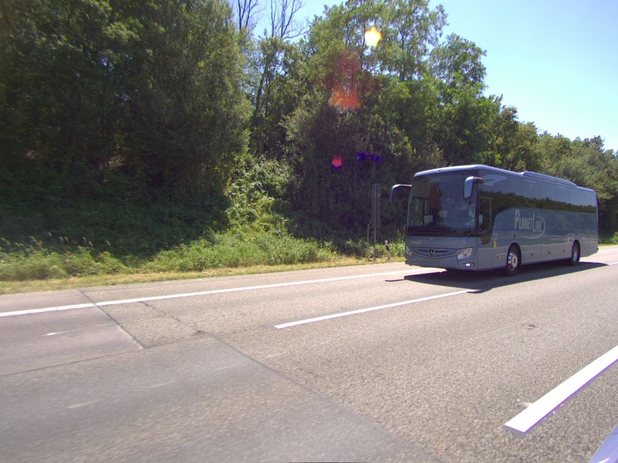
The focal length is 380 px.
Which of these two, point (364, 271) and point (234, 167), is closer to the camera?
point (364, 271)

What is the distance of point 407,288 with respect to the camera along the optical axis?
9.55 metres

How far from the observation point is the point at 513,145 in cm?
4244

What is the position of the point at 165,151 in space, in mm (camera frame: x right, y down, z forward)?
(-6575, -3574, 17953)

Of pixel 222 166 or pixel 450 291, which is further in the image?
pixel 222 166

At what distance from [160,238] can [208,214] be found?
3.35 m

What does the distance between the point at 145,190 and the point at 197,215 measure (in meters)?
2.61

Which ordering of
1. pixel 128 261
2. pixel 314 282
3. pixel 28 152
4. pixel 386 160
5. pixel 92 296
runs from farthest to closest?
pixel 386 160
pixel 28 152
pixel 128 261
pixel 314 282
pixel 92 296

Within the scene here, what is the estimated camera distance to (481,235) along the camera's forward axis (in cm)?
1090

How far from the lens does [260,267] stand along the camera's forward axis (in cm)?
1429

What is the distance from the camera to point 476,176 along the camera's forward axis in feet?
34.2

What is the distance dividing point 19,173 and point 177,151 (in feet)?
19.8

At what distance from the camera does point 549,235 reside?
13.9 m

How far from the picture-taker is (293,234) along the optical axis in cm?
2005

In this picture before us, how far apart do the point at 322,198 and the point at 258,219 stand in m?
4.34

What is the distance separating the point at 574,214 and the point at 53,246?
773 inches

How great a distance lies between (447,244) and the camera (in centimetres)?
1148

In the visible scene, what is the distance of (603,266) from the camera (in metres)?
14.7

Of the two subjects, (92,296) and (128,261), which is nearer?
(92,296)

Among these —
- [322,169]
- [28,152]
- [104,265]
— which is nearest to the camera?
[104,265]

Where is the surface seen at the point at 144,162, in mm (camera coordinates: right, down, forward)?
(-7833, -3169, 18630)

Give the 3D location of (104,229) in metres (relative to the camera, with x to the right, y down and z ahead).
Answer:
(-7.98, -0.09, 15.35)

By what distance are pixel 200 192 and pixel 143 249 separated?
5.68 meters
